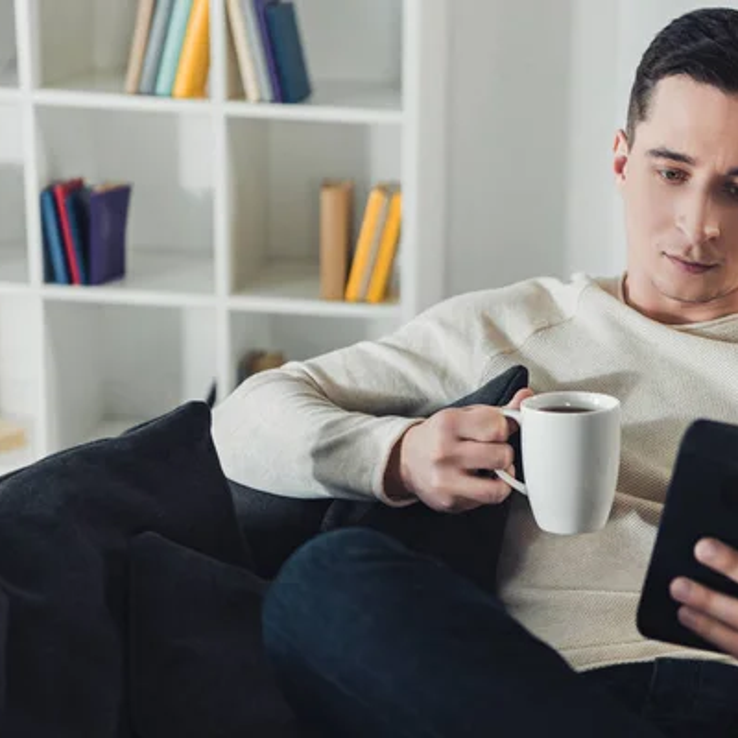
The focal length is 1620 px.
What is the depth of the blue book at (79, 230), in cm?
308.6
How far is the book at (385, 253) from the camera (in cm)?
309.0
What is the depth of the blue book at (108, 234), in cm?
311.1
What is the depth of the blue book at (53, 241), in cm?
308.5
